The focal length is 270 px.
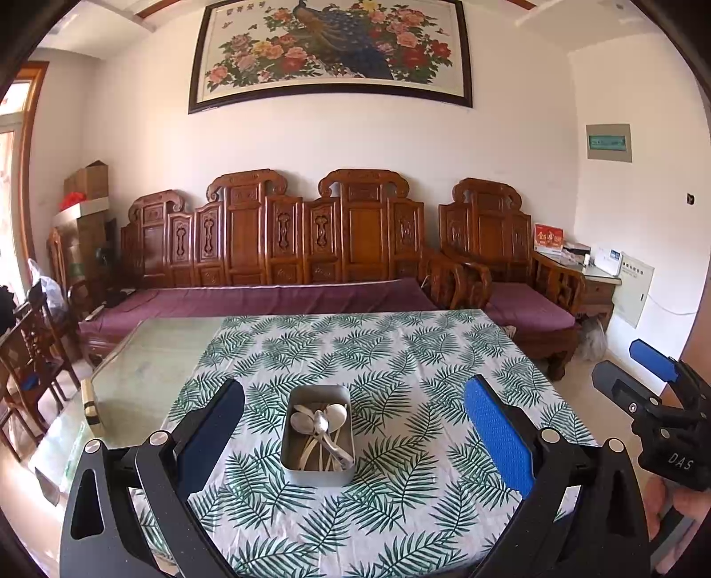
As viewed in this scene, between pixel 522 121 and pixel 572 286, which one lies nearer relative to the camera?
pixel 572 286

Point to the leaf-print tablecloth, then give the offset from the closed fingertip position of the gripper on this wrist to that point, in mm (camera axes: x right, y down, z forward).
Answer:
(400, 356), offset (125, 112, 602)

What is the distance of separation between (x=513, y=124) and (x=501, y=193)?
1.786 ft

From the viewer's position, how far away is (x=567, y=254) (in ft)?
4.913

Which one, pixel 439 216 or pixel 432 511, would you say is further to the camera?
pixel 439 216

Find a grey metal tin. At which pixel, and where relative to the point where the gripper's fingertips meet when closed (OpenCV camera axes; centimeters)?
[318,436], offset (-6.8, 21.2, 33.1)

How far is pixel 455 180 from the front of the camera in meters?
1.499

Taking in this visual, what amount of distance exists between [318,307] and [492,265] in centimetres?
112.7

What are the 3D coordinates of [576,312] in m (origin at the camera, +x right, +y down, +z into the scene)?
(1.250, 0.056, 1.175)

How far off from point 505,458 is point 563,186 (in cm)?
229.2

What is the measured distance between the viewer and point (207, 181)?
1413 millimetres

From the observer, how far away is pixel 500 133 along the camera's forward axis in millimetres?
1366

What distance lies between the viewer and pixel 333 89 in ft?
4.068

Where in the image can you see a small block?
(91, 400)

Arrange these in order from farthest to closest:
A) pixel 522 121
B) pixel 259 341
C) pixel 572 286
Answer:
pixel 522 121 → pixel 572 286 → pixel 259 341

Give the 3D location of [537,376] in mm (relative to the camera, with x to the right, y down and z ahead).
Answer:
(504, 203, 615)

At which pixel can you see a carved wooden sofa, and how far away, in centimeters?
(276, 249), 151.1 centimeters

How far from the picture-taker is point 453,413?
0.532 meters

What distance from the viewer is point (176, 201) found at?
4.598 feet

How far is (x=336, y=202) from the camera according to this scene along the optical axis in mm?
1484

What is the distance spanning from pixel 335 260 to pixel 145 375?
1155mm
